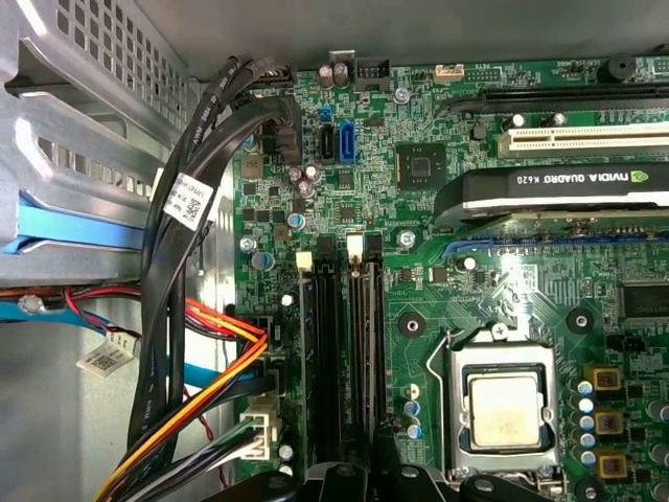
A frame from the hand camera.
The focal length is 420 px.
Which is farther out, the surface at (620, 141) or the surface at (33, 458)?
surface at (33, 458)
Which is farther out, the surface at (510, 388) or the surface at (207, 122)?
surface at (510, 388)
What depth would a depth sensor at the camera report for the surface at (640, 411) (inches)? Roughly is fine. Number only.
7
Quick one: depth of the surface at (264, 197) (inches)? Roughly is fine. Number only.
7
